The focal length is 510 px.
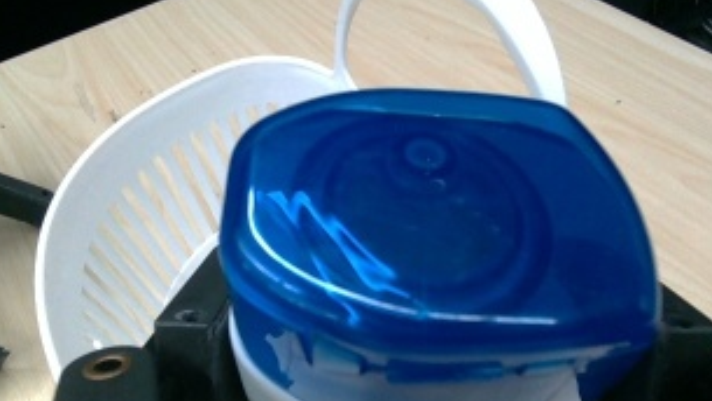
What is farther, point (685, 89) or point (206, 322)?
point (685, 89)

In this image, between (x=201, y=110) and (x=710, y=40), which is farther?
(x=710, y=40)

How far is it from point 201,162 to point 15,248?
5.93 inches

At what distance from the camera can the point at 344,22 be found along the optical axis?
158 mm

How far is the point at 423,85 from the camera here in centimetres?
33.3

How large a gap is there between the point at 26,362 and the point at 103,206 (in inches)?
4.61

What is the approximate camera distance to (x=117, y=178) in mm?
168

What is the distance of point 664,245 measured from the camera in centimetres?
24.5

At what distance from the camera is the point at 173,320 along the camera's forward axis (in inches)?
2.81

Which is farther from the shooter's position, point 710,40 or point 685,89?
point 710,40

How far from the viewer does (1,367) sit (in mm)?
215

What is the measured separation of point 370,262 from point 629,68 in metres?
0.34

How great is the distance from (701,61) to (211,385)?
0.38m

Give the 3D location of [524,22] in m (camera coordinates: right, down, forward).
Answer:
(0.033, -0.035, 0.100)

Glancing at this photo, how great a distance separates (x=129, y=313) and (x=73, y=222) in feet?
0.12

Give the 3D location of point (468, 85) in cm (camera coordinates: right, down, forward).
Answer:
(7.2, -7.4, 33.0)

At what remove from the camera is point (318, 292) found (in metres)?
0.06

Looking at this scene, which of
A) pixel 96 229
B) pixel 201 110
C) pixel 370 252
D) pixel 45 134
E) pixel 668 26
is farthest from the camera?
pixel 668 26

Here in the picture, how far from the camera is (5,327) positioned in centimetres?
23.9

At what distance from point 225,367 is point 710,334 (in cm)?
6.8

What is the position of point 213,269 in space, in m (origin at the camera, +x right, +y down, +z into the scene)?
(-0.024, 0.012, 0.086)

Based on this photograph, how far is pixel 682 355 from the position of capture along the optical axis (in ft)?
0.22

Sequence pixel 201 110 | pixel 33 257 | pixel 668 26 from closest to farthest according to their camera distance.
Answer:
1. pixel 201 110
2. pixel 33 257
3. pixel 668 26
